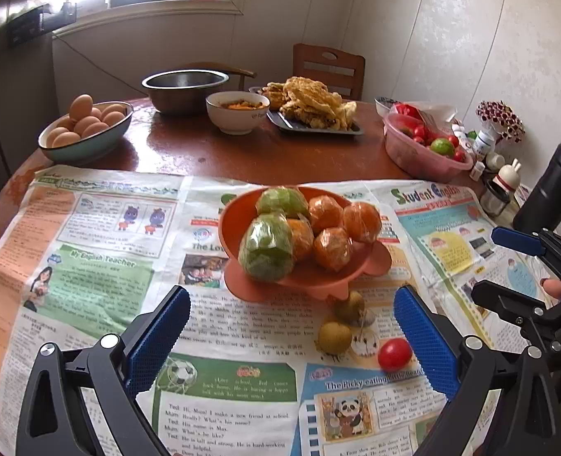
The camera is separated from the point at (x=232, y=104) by 44.0 cm.
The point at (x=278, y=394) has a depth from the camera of 15.8 cm.
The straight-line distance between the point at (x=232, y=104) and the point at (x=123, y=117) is 20.7 cm.
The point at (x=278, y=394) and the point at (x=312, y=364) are 3.7 cm apart.
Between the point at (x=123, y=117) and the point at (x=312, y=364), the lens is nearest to the point at (x=312, y=364).
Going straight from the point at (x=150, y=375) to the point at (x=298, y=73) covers 123.5 cm.
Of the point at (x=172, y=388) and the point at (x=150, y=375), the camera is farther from the point at (x=172, y=388).
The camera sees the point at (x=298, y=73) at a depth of 102.9 cm.
